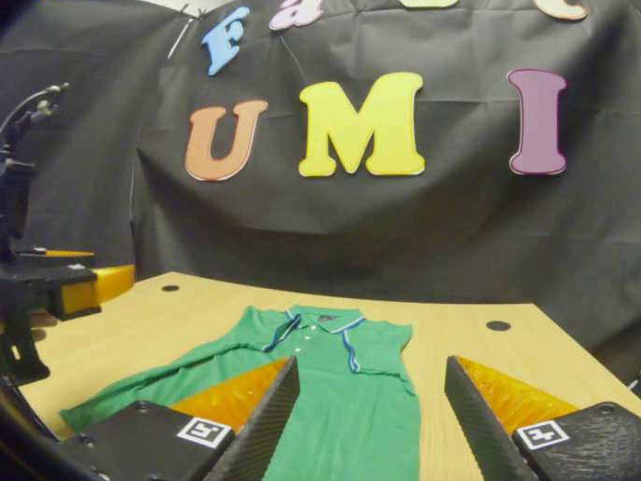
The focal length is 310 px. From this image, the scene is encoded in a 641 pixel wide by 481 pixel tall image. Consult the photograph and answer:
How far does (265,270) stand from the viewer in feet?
2.90

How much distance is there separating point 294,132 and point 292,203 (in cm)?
23.0

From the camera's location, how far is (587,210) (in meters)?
0.48

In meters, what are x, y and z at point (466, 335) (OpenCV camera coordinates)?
(0.274, 0.214, 0.500)

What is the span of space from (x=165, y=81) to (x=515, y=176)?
137.2 centimetres

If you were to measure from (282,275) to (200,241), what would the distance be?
33.3cm

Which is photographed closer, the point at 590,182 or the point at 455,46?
the point at 590,182

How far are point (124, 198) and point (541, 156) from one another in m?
1.37

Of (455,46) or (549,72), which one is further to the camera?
(455,46)

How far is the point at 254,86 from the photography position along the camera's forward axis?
84.0cm

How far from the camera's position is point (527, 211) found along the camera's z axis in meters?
0.57

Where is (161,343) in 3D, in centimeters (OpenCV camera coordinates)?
(-31.1, 21.8, 47.4)

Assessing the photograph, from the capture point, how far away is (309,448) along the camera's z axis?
0.26 metres

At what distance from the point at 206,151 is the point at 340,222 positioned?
54.5 cm

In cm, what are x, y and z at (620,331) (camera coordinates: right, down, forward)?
(69.5, 26.9, 39.9)

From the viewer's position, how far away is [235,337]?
1.668 feet

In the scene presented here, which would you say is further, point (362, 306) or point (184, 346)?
point (362, 306)

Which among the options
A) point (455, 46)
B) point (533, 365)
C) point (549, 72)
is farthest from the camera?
point (455, 46)

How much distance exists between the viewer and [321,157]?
76.5 cm

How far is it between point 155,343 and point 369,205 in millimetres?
601

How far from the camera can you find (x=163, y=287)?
0.78 metres

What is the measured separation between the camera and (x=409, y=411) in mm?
312

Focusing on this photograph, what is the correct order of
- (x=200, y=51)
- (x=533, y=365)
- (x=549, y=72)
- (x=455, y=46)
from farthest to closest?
(x=200, y=51)
(x=455, y=46)
(x=549, y=72)
(x=533, y=365)
